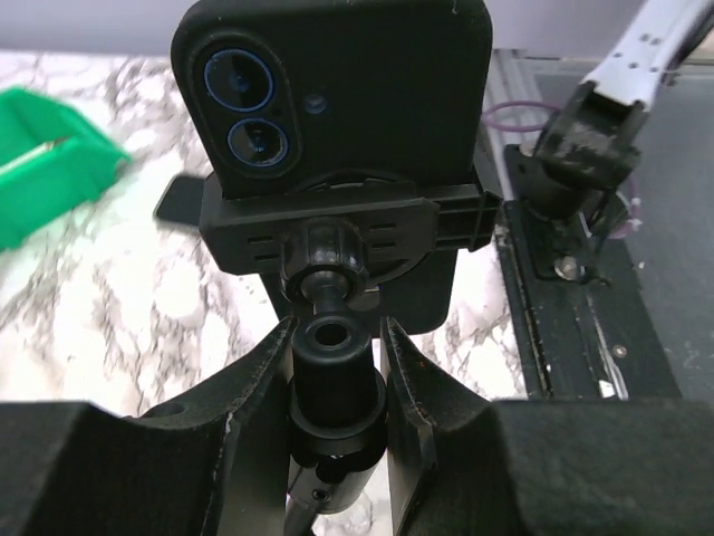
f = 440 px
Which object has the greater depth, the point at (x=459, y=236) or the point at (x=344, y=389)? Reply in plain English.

Farther: the point at (x=459, y=236)

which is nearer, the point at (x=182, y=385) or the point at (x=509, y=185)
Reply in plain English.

Closer: the point at (x=182, y=385)

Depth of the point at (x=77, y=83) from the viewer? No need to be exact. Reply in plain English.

I'd estimate 59 centimeters.

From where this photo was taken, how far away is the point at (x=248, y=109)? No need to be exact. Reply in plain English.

The depth is 11 centimeters.

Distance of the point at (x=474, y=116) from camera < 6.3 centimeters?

nope

